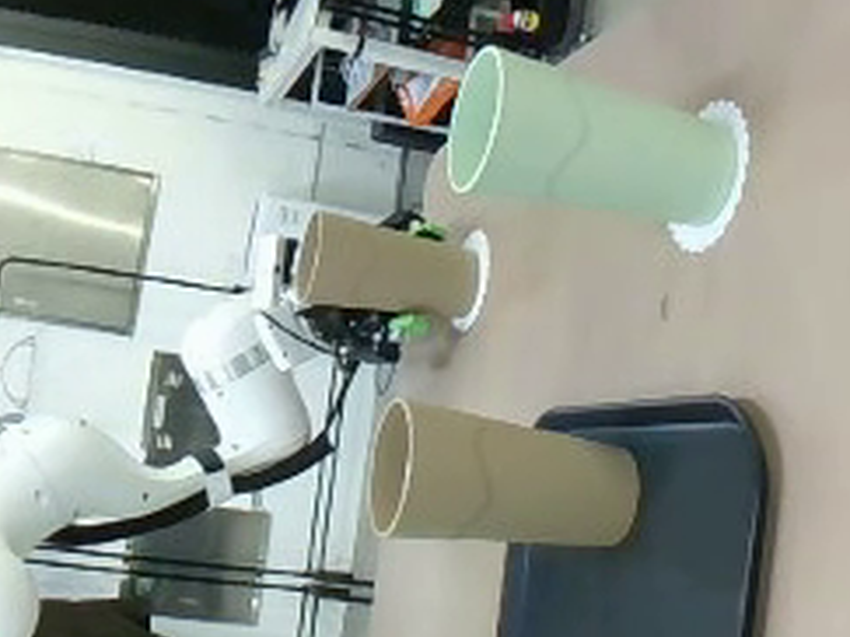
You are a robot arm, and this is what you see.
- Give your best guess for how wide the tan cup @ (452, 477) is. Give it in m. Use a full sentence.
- Width-wise, the tan cup @ (452, 477) comes in at 0.07 m.
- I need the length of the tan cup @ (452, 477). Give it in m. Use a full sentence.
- The longest side of the tan cup @ (452, 477) is approximately 0.17 m.
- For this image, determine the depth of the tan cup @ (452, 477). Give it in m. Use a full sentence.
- In camera coordinates, the tan cup @ (452, 477) has a depth of 0.74 m.
